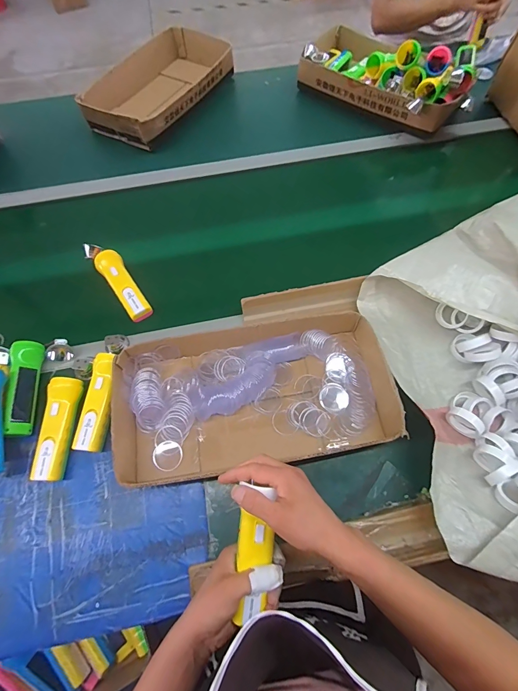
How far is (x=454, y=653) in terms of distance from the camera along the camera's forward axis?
0.311m

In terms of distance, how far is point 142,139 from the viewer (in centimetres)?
81.8

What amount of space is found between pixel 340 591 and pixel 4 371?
0.624m

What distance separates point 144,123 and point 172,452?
2.494 ft

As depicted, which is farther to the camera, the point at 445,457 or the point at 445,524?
the point at 445,457

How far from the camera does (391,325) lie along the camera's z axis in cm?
59.7

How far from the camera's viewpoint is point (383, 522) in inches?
19.00

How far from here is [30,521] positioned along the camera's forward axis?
19.75 inches

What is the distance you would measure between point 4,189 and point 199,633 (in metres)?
1.014

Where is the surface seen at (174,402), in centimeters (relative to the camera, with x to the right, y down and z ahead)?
(-13.8, 9.3, 54.4)

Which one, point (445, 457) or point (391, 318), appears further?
point (391, 318)

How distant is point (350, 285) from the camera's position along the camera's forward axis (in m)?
0.605

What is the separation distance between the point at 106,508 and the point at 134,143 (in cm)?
84.2

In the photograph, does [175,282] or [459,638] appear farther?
[175,282]

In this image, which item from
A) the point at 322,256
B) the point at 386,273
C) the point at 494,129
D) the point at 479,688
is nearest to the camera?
the point at 479,688

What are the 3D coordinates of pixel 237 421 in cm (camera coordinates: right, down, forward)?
(-3.6, 12.6, 55.2)

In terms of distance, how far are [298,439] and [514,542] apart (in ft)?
0.971

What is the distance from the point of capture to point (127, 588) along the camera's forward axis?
46.6 cm

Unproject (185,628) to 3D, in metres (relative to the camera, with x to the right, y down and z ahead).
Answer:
(-0.082, 0.315, 0.370)

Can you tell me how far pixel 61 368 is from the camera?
0.601 m

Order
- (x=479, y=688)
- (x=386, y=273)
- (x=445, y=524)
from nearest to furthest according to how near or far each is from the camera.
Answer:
(x=479, y=688)
(x=445, y=524)
(x=386, y=273)

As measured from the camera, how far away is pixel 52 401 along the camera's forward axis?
20.78 inches

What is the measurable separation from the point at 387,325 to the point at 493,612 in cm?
113.6
